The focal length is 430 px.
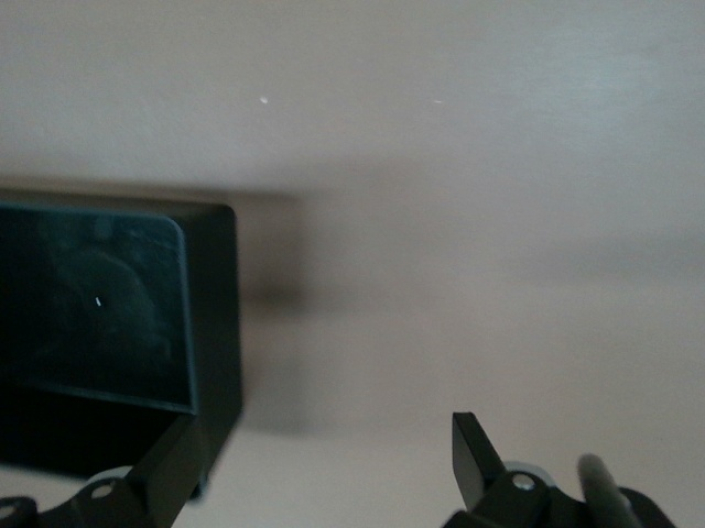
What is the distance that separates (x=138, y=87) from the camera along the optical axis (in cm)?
36.3

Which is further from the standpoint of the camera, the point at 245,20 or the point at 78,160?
the point at 78,160

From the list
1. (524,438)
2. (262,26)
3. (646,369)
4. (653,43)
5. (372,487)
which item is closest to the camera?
(653,43)

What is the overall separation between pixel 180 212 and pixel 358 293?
16.2 centimetres

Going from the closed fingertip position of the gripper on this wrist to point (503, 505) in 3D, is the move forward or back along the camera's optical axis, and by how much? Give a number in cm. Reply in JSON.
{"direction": "back", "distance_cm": 6.8}

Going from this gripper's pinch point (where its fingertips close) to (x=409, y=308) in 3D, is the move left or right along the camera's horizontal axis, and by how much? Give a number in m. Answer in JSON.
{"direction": "right", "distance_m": 0.058}

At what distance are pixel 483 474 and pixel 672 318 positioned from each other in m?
0.314

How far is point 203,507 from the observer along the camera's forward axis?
48.8cm

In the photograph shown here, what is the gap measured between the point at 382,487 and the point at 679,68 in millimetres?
437

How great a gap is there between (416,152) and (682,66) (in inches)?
7.38

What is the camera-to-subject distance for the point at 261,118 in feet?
1.152

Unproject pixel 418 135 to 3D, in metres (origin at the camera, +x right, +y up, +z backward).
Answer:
(0.049, 0.102, -0.333)

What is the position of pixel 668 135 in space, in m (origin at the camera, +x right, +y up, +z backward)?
(0.224, 0.093, -0.303)

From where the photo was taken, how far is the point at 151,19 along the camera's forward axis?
34.5cm

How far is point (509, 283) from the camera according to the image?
353 mm

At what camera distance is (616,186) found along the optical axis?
12.51 inches

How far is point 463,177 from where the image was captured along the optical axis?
33.6 centimetres

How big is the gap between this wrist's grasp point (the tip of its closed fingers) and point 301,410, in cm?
28.0

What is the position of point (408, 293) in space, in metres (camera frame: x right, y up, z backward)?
(0.046, -0.024, -0.371)

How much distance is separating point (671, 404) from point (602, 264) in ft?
0.458

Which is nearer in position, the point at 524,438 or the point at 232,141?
the point at 232,141

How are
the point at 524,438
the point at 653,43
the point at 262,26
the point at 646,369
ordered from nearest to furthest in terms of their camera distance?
1. the point at 653,43
2. the point at 262,26
3. the point at 646,369
4. the point at 524,438

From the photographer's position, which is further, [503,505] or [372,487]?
[372,487]

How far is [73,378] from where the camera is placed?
0.431 meters

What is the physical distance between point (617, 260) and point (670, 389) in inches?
4.92

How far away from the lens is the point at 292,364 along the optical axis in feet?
1.356

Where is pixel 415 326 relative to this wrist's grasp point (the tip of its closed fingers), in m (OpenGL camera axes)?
(0.064, 0.006, -0.215)
